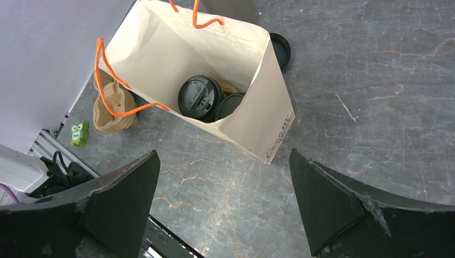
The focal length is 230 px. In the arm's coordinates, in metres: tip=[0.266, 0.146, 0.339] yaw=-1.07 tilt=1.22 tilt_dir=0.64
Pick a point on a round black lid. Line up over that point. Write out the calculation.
Round black lid: at (229, 104)
Spot straight below the gripper: (287, 188)
Error right in the picture ≈ -0.071 m
Error up in the picture ≈ 0.133 m
Picture right, in the arm's axes = (cos(yaw), sin(yaw)) = (cos(-1.07), sin(-1.07)) = (0.480, -0.877)
Picture up, in the arm's axes = (-sin(yaw), cos(yaw)) = (0.877, 0.480)
Move = error right * picture right + error up * picture up = -0.071 * (0.480, -0.877) + 0.133 * (0.877, 0.480) = (0.083, 0.126) m
Target = tip + move = (0.266, 0.146) + (0.083, 0.126) = (0.349, 0.272) m
Distance to move = sqrt(0.083^2 + 0.126^2) = 0.151 m
Lined up already (within 0.02 m)? 0.151 >= 0.02, so no
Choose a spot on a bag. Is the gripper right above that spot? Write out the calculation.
Bag: at (164, 49)
Spot straight below the gripper: (287, 188)
Error right in the picture ≈ -0.161 m
Error up in the picture ≈ 0.217 m
Picture right, in the arm's axes = (cos(yaw), sin(yaw)) = (cos(-1.07), sin(-1.07)) = (0.480, -0.877)
Picture up, in the arm's axes = (-sin(yaw), cos(yaw)) = (0.877, 0.480)
Move = error right * picture right + error up * picture up = -0.161 * (0.480, -0.877) + 0.217 * (0.877, 0.480) = (0.113, 0.245) m
Target = tip + move = (0.266, 0.146) + (0.113, 0.245) = (0.379, 0.391) m
Distance to move = sqrt(0.113^2 + 0.245^2) = 0.270 m
Lined up (within 0.02 m)? 0.270 >= 0.02, so no
